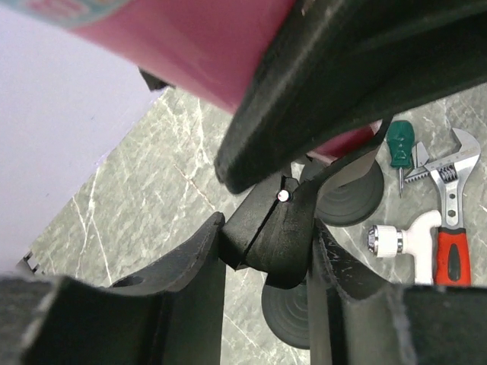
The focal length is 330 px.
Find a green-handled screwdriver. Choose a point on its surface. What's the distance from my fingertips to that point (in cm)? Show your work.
Where the fingertips would meet: pixel (270, 223), depth: about 14.9 cm
Green-handled screwdriver: pixel (400, 134), depth: about 40.2 cm
Ahead = object depth - fingertip depth = 40.2 - 14.9 = 25.3 cm
Right of the fingertips: about 14.8 cm
Down from the fingertips: about -7.8 cm
Distance = sqrt(ahead^2 + right^2 + down^2) = sqrt(25.3^2 + 14.8^2 + (-7.8)^2) = 30.3 cm
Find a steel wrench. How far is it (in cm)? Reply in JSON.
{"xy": [450, 170], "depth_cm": 39.2}
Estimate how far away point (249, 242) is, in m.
0.122
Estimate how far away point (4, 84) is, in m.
0.398
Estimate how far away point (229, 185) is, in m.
0.071
